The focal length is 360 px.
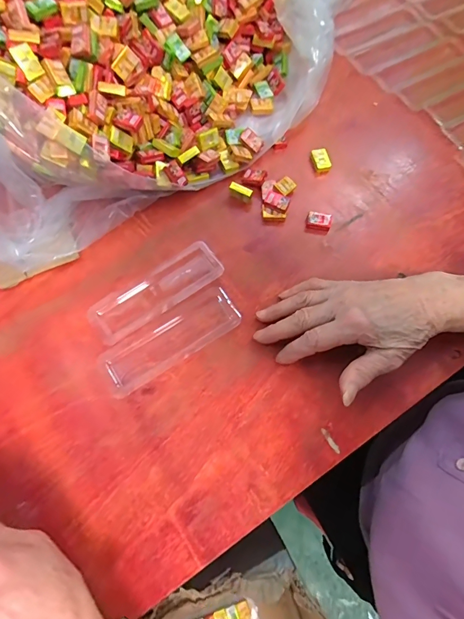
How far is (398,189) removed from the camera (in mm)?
402

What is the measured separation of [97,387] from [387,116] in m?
0.450

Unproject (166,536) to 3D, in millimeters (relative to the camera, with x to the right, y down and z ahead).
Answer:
(-54, 187, 294)

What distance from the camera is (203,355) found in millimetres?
344

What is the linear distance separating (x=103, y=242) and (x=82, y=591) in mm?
299

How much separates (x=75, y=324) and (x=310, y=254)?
0.252m

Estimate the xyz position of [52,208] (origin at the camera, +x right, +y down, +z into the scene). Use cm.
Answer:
(-18.0, -10.2, 35.8)

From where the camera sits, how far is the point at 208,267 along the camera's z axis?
0.367m

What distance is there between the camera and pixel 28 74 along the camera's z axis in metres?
0.323

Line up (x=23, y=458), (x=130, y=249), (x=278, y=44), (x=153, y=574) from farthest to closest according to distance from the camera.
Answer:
(x=278, y=44)
(x=130, y=249)
(x=23, y=458)
(x=153, y=574)

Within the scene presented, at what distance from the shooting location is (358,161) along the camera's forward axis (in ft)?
1.366

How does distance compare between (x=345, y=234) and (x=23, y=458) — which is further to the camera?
(x=345, y=234)

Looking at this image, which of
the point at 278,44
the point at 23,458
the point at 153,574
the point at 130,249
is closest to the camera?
the point at 153,574

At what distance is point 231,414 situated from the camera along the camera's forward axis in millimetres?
325

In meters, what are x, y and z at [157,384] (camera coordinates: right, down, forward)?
(-0.070, 0.070, 0.335)

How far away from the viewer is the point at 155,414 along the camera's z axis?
0.326 metres

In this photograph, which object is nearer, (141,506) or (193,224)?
(141,506)

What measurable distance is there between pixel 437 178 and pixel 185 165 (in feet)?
0.945

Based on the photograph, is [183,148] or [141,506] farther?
[183,148]

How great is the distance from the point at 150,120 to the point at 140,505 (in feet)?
1.198

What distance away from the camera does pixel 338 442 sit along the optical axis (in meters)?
0.319

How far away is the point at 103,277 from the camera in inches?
14.41

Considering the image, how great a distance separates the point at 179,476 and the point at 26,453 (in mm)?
138
